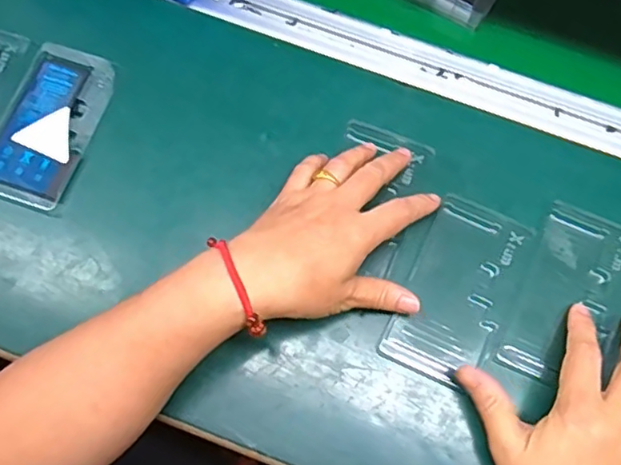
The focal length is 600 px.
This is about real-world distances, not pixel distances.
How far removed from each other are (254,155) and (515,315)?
224 millimetres

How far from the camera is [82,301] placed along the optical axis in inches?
16.84

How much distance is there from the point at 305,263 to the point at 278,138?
0.14 meters

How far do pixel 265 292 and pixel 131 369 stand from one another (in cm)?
8.6

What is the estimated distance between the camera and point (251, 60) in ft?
1.59

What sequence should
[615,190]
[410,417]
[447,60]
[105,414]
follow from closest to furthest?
[105,414] → [410,417] → [615,190] → [447,60]

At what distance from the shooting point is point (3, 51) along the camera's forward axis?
47.8 cm

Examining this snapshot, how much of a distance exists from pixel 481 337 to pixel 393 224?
102 millimetres

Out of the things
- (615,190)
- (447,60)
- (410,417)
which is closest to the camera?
(410,417)

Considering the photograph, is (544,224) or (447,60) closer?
(544,224)

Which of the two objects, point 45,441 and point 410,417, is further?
point 410,417

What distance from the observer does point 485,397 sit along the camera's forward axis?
0.37m

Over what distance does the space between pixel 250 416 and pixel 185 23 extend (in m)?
0.31

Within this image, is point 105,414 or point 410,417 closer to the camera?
point 105,414

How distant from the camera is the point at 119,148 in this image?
459 millimetres

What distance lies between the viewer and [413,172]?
1.445 feet

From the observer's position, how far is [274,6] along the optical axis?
0.51 m

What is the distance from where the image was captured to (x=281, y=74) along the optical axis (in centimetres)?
47.9

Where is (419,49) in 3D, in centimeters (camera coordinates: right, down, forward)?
(9.0, -15.2, 49.2)

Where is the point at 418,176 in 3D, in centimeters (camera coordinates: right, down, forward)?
(8.0, -4.2, 44.0)

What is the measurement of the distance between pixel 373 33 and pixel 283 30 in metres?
0.07

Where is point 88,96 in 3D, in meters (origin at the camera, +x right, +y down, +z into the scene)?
(-0.168, -0.104, 0.467)

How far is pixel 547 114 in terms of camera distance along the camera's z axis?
472 millimetres
